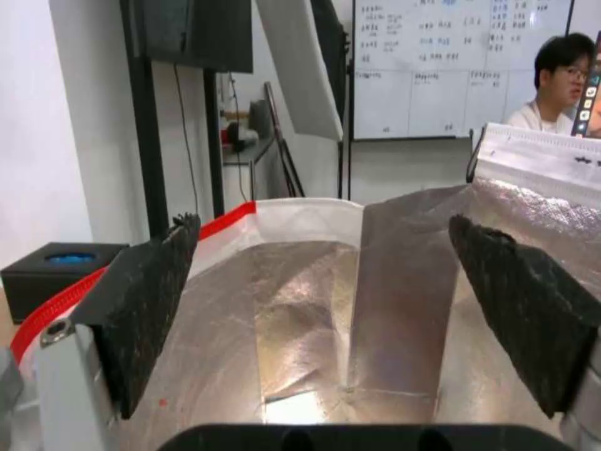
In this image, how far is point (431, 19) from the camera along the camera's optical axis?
235.7 cm

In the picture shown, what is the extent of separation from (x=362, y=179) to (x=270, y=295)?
8.755 ft

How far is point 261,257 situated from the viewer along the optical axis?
10.20 inches

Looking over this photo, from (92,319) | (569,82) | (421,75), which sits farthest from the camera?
(421,75)

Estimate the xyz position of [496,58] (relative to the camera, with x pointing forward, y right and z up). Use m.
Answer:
(2.426, 1.582, 1.011)

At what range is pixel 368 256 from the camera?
262 mm

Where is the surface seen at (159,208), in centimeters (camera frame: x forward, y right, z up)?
(82.5, -38.5, 3.4)

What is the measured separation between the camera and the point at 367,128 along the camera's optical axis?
2563mm

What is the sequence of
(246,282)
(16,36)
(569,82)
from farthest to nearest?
(569,82) > (16,36) > (246,282)

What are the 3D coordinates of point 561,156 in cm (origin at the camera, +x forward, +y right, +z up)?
(21.8, 18.9, 3.7)

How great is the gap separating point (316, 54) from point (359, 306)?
129.9 centimetres

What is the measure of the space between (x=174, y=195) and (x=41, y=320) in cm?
95.4

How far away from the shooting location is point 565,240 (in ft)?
0.717

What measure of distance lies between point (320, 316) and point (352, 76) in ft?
7.936

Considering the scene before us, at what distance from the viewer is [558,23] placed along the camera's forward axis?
7.700 ft

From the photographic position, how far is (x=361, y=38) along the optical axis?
7.886 ft

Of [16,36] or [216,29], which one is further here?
[216,29]

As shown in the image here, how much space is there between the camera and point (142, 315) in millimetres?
81

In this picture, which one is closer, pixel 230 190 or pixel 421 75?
pixel 230 190

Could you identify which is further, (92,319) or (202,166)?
(202,166)

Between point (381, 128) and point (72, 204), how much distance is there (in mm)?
2294

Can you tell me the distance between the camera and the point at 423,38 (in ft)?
7.856

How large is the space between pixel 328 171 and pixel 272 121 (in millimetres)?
631
